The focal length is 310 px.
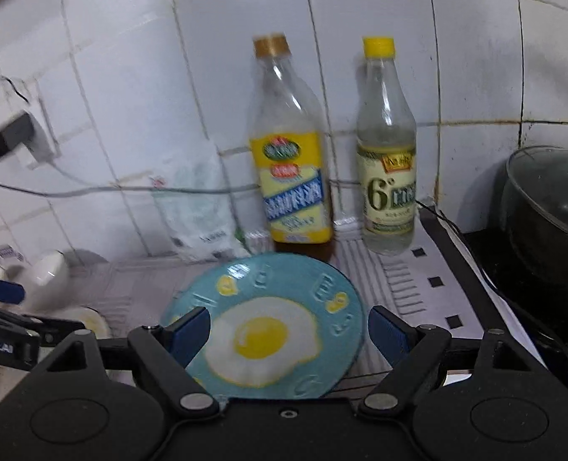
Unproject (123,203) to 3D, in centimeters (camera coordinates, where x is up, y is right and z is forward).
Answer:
(4.1, -23.4, 41.6)

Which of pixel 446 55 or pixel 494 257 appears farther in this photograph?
pixel 494 257

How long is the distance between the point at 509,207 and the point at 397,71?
20.9 cm

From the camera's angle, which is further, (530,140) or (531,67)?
(530,140)

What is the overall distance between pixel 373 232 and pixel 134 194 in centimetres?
32.6

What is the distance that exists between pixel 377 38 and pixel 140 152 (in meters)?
0.32

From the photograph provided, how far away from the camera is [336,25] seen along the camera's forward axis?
0.30 meters

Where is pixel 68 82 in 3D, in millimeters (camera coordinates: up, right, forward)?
(199, -286, 310)

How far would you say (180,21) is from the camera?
28.8cm

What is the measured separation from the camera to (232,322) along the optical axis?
0.32m

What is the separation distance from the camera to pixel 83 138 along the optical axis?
35.7 cm

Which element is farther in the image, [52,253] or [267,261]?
[52,253]

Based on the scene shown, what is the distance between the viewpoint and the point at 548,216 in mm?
219

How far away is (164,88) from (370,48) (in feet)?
0.78

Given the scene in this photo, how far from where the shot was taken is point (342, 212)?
430mm

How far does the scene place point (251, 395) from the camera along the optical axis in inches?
9.31

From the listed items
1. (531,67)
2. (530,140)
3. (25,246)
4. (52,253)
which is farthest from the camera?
(25,246)

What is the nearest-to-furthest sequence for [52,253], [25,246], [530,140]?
[530,140], [52,253], [25,246]

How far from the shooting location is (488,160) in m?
0.39

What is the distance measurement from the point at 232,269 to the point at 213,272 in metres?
0.02

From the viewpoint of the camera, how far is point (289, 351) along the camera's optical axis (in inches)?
10.78

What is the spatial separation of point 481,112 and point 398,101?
0.17 meters

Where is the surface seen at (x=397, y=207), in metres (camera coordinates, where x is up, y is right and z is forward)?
(0.025, 0.123, 0.324)
